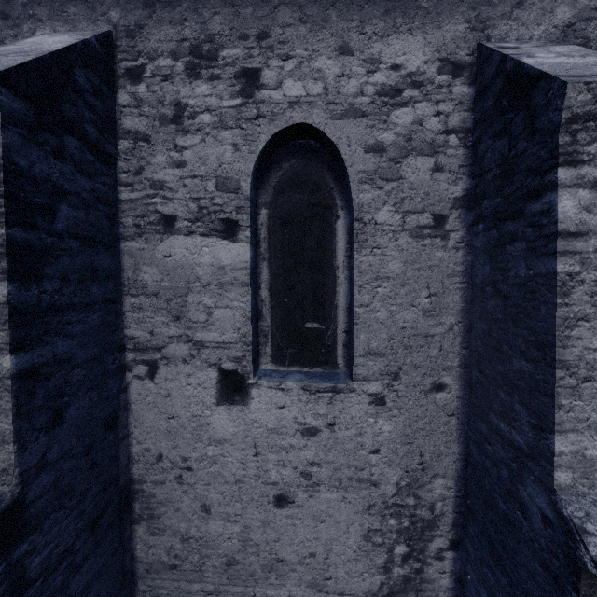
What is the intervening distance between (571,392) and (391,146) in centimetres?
251

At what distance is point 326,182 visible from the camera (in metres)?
3.40

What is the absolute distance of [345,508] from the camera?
3.28m

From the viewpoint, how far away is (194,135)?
10.1 feet

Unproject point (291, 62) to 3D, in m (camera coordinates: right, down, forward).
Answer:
(-0.07, -2.35, 2.97)

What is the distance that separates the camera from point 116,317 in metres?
3.15

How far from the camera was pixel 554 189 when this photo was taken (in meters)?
1.95

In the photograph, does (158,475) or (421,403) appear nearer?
(421,403)

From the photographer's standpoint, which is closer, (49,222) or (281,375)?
(49,222)

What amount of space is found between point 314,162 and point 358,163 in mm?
600

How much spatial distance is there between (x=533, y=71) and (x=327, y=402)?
10.6 feet

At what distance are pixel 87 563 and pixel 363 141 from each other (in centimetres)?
481

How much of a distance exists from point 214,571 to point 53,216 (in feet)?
13.3

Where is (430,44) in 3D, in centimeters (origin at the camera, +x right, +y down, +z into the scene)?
(127, -245, 288)

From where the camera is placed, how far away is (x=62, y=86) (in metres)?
2.46

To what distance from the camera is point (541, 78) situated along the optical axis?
2.03 metres

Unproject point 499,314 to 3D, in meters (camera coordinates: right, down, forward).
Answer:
(1.72, 0.14, 2.56)

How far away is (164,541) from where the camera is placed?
3.43 metres

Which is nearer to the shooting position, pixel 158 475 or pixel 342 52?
pixel 342 52

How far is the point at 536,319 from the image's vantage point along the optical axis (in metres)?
2.12

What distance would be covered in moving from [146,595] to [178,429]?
6.81 feet

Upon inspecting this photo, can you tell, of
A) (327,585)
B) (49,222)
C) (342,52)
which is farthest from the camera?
(327,585)

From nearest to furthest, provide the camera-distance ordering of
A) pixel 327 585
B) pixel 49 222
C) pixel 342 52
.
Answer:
pixel 49 222, pixel 342 52, pixel 327 585
